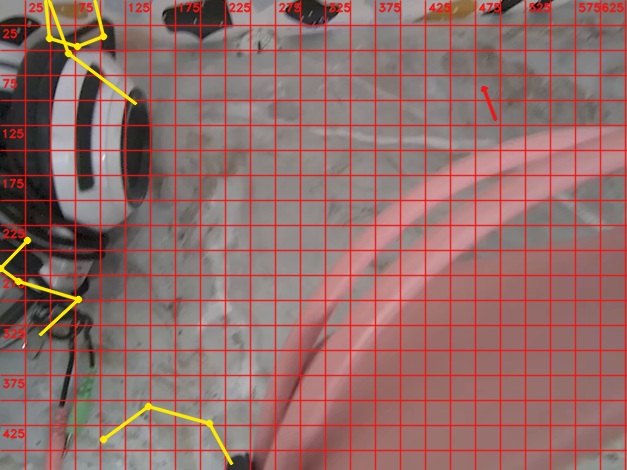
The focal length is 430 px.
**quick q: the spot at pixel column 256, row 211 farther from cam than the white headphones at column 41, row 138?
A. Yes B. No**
A

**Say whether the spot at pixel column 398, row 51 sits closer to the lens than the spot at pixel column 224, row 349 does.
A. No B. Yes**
A

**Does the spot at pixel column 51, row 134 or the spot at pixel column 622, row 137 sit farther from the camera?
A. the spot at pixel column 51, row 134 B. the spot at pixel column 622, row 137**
A

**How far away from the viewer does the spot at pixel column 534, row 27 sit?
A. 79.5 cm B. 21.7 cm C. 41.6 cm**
C

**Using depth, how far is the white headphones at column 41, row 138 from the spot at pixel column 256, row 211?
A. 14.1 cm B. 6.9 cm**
A

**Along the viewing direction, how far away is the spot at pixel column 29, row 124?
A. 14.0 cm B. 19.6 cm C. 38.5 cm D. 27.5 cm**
B

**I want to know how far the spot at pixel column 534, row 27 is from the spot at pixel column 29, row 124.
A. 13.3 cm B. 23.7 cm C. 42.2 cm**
C

